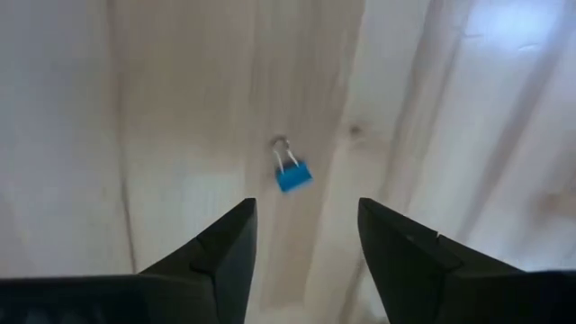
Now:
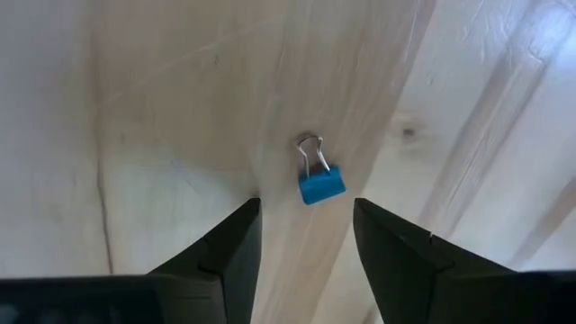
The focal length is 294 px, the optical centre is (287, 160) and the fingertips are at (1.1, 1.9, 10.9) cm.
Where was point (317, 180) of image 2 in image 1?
[289, 173]
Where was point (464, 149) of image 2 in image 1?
[402, 140]
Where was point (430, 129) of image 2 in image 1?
[373, 125]
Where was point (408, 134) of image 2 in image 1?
[355, 132]
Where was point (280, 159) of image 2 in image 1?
[259, 159]
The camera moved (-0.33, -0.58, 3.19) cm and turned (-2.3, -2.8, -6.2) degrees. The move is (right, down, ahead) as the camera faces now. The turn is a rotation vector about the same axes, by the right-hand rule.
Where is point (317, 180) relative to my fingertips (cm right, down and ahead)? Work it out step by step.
In image 1: (289, 173)
Lens distortion: small
With the camera's turn undone = (289, 173) rotated by (2.3, 2.8, 6.2) degrees = (303, 162)
Disparity in y = 162 - 180 = -18 px
Pixels from centre = 162 - 160 = 2 px
Depth = (focal length · move down - pixels from centre · move ahead) / disparity = (294 · (-0.58) - 2 · 3.19) / (-18) = (-170.52 - 6.38) / (-18) = -176.9 / (-18) = 9.8 cm
Right of the camera = (x - centre x) · depth / focal length = (317 - 287) · 9.8 / 294 = 1.0 cm
Down from the camera = (y - centre y) · depth / focal length = (180 - 160) · 9.8 / 294 = 0.7 cm
Offset = (right, down, depth) - fingertips = (1.0, 0.7, 9.8) - (1.1, 1.9, 10.9) = (-0.1, -1.2, -1.1) cm
Between the fingers? maybe
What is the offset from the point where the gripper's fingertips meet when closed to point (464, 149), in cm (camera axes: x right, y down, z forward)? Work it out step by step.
In image 1: (402, 140)
Lens distortion: small
With the camera's turn undone = (402, 140) rotated by (2.3, 2.8, 6.2) degrees = (421, 141)
Disparity in x = 421 - 464 = -43 px
Pixels from centre = 421 - 287 = 134 px
Depth = (focal length · move right - pixels from centre · move ahead) / disparity = (294 · (-0.33) - 134 · 3.19) / (-43) = (-97.02 - 427.46) / (-43) = -524.48 / (-43) = 12.2 cm
Right of the camera ≈ 7.5 cm
Down from the camera ≈ -0.4 cm
Offset = (right, down, depth) - fingertips = (7.5, -0.4, 12.2) - (1.1, 1.9, 10.9) = (6.4, -2.3, 1.3) cm
Between the fingers? no
